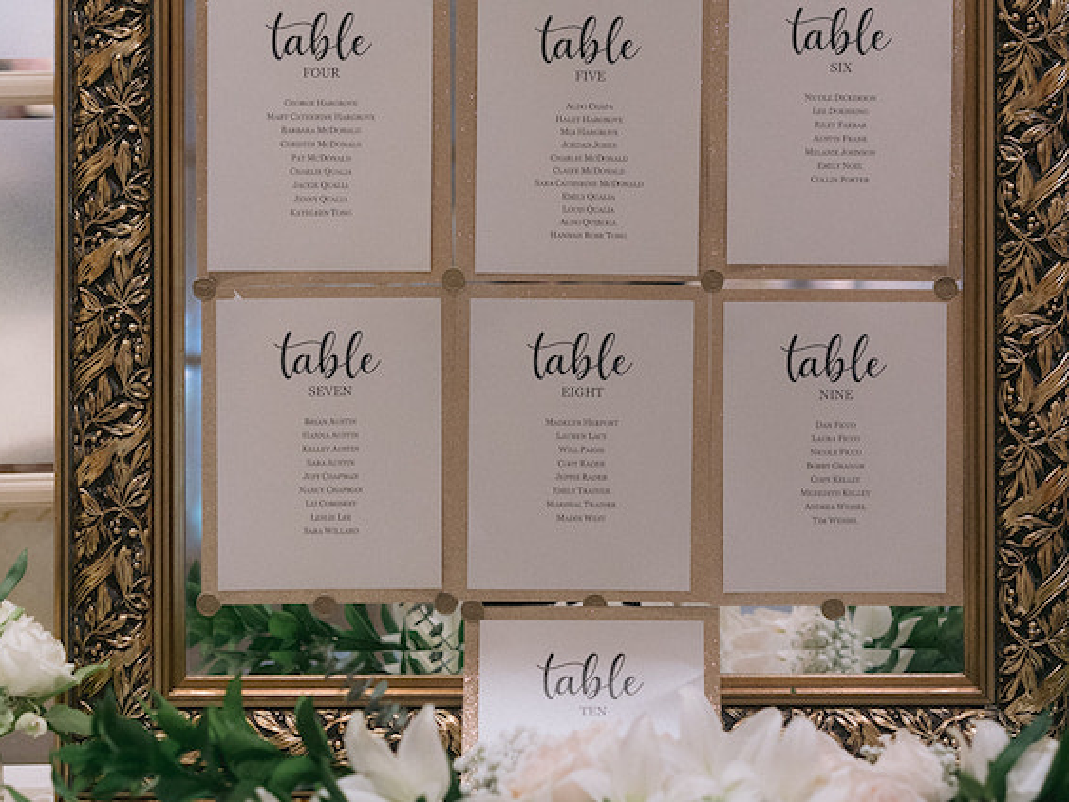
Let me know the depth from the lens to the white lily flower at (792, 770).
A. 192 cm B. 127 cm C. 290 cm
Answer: B.
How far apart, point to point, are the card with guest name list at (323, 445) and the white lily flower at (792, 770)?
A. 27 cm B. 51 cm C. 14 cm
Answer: B.
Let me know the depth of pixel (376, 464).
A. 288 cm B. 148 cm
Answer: B.
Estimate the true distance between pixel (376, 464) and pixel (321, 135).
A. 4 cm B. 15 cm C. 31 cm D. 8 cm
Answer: C.
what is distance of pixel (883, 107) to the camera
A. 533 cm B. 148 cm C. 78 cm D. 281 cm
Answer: B.
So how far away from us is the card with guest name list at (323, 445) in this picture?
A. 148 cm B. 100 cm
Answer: A.
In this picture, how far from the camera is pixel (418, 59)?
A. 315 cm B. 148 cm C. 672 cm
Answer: B.
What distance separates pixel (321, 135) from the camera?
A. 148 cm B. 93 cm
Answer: A.
